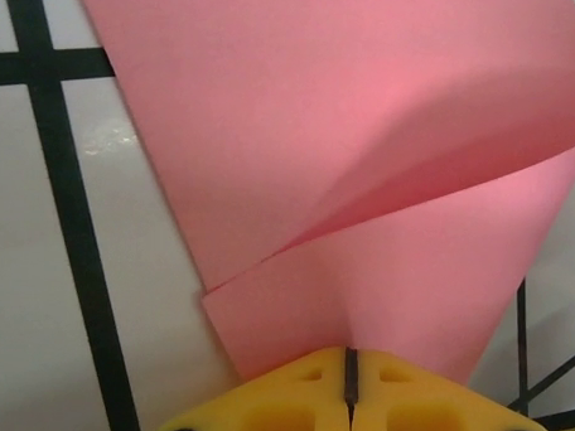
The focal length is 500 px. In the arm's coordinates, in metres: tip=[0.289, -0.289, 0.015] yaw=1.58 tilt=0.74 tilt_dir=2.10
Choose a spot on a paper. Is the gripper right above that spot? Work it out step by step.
Paper: pixel (362, 77)
Where the gripper would land: (333, 363)
Gap right in the image ≈ 0.005 m
Gap up in the image ≈ 0.056 m
Image right, in the arm's axes = (cos(yaw), sin(yaw)) = (cos(1.58), sin(1.58)) = (-0.009, 1.000)
Image up, in the arm's axes = (-sin(yaw), cos(yaw)) = (-1.000, -0.009)
Move = gap right × image right + gap up × image up = 0.005 × (-0.009, 1.000) + 0.056 × (-1.000, -0.009) = (-0.056, 0.004) m
Goal = tip + move = (0.289, -0.289) + (-0.056, 0.004) = (0.233, -0.285) m
Distance to move = √((-0.056)² + 0.004²) = 0.056 m
Lined up (within 0.02 m)? 0.056 ≥ 0.02, so no
